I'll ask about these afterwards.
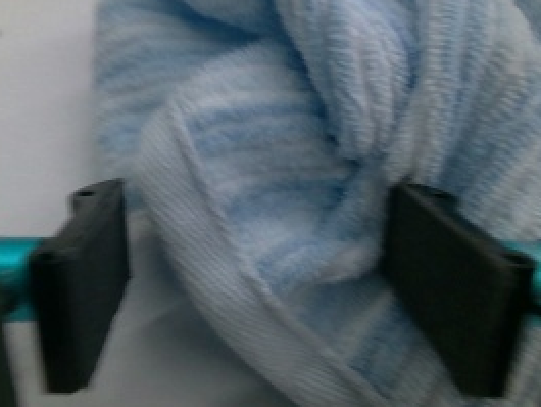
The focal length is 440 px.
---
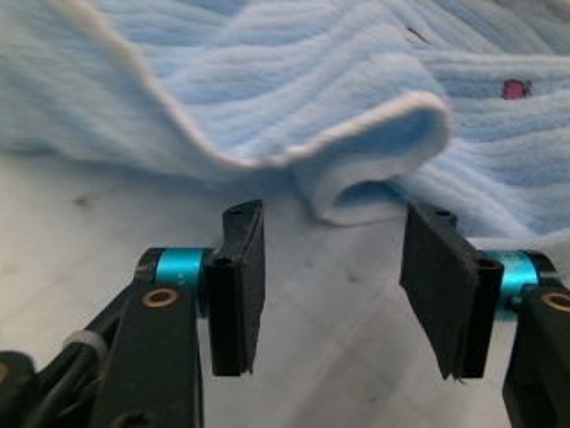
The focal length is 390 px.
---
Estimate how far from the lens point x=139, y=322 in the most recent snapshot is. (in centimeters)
It's roughly 6.2 centimetres from the lens.

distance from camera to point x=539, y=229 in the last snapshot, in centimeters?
Point x=539, y=229 in the last snapshot sits about 11.8 centimetres away.

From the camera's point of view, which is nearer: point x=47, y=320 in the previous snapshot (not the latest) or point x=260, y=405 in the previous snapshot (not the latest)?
Point x=47, y=320 in the previous snapshot (not the latest) is the nearer one.

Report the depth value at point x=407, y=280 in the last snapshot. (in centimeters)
Around 11.3 centimetres.

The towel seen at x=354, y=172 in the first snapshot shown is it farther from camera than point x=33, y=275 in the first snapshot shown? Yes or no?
Yes

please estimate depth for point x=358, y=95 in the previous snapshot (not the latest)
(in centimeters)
Depth: 9.3 centimetres.

